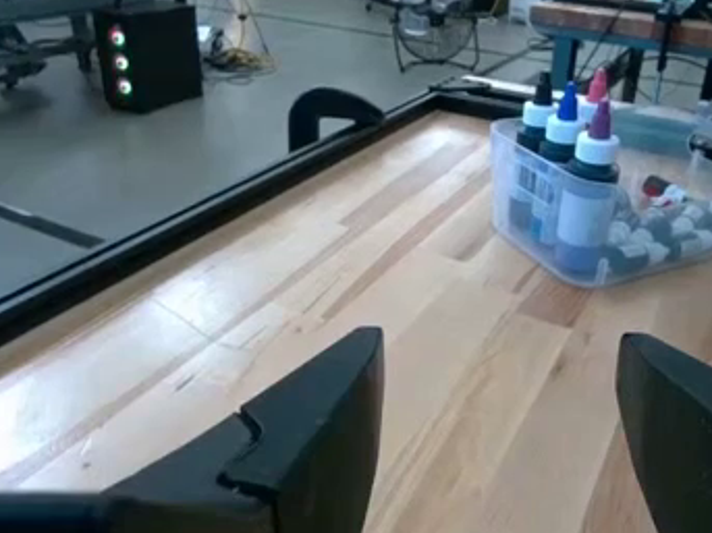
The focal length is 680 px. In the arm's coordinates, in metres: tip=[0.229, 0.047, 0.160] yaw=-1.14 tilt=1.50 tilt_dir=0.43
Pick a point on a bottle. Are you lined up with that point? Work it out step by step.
Bottle: at (588, 198)
Where the gripper would land if lowered vertically: below the image
Offset right in the image ≈ 0.083 m
Offset up in the image ≈ 0.327 m
Image right, in the arm's axes = (cos(yaw), sin(yaw)) = (cos(-1.14), sin(-1.14)) = (0.418, -0.909)
Image up, in the arm's axes = (-sin(yaw), cos(yaw)) = (0.909, 0.418)
Move = offset right * image right + offset up * image up = 0.083 * (0.418, -0.909) + 0.327 * (0.909, 0.418) = (0.332, 0.061) m
New position = tip + move = (0.229, 0.047) + (0.332, 0.061) = (0.561, 0.108) m
Length of the move = sqrt(0.332^2 + 0.061^2) = 0.338 m
Lined up (within 0.02 m)? 0.338 >= 0.02, so no
